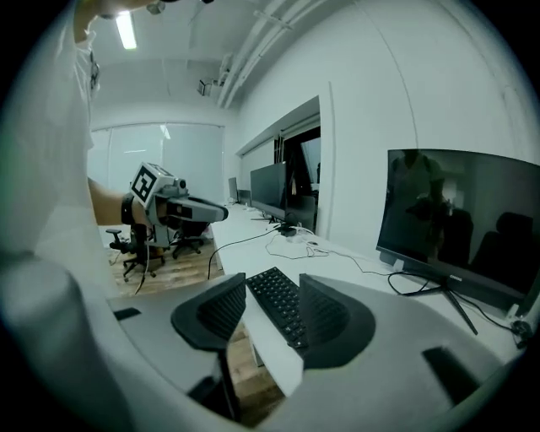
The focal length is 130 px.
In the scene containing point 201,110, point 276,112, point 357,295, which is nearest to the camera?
point 357,295

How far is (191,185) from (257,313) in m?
2.648

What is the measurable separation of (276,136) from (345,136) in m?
1.097

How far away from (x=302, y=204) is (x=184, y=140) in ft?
8.594

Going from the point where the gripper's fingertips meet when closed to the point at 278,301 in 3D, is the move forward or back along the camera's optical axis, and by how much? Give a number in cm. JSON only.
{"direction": "forward", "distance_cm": 19.2}

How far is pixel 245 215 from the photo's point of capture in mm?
1361

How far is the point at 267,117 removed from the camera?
1.343 m

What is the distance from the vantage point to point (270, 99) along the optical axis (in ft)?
4.142

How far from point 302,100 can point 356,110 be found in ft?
1.739

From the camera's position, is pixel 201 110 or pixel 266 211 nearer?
pixel 266 211

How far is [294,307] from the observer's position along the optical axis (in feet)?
0.905

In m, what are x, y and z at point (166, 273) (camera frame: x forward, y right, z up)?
(1.356, -1.401, -0.825)

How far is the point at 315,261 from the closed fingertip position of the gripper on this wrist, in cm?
49.7

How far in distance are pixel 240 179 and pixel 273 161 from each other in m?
1.344

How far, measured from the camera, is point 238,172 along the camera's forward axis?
271.8cm

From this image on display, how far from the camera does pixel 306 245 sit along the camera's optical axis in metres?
0.680

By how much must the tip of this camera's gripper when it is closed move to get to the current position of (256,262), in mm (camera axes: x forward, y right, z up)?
(417, -48, -160)

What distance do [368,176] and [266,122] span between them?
1372 millimetres

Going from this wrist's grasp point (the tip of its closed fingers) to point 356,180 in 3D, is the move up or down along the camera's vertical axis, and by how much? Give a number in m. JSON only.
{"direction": "up", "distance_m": 0.233}

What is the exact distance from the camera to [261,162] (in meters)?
1.924

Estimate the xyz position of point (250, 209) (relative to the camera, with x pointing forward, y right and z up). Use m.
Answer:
(1.615, -0.250, 0.046)

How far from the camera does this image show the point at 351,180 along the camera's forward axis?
64.4cm

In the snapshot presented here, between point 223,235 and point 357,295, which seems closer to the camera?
point 357,295

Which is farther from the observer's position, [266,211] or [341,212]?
[266,211]

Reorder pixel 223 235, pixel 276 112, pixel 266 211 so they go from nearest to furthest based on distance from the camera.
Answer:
pixel 223 235, pixel 266 211, pixel 276 112

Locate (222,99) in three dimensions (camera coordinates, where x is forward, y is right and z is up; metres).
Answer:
(1.922, -0.932, 2.249)

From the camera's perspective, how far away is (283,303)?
29.1 centimetres
